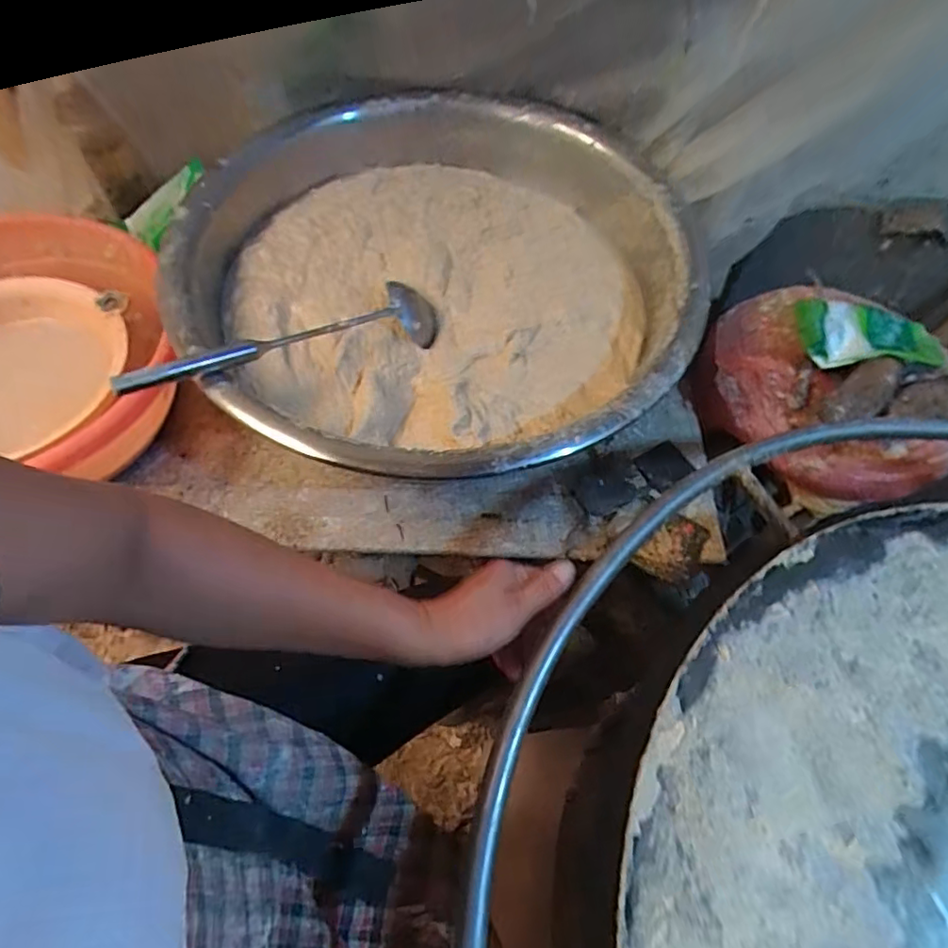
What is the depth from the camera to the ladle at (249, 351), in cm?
60.4
